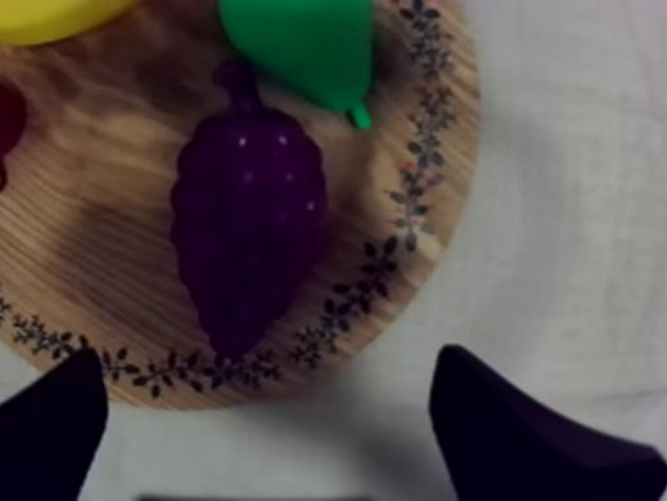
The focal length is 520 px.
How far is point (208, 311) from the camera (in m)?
0.21
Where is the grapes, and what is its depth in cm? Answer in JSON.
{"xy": [248, 227], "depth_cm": 19.6}
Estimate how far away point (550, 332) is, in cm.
25.5
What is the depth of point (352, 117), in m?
0.22
